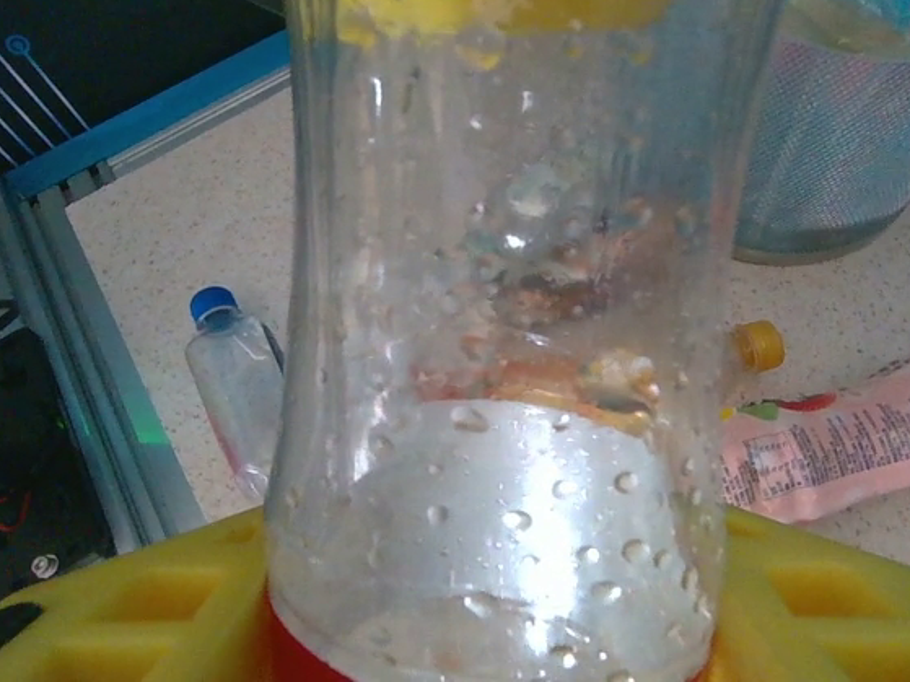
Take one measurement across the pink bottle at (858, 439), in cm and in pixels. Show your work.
Real size: about 5.4 cm
Edge pixels: (845, 390), (874, 495)
Size in the image = sqrt((874 - 845)^2 + (495 - 390)^2) = 109 px
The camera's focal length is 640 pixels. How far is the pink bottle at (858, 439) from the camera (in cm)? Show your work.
Distance from the camera = focal length * real size / size in the image = 640 * 5.4 / 109 = 31.7 cm
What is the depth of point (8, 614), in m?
0.061
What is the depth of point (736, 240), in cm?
43.4
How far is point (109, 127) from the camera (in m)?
0.629
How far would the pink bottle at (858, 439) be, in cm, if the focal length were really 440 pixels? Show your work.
Distance from the camera = focal length * real size / size in the image = 440 * 5.4 / 109 = 21.8 cm
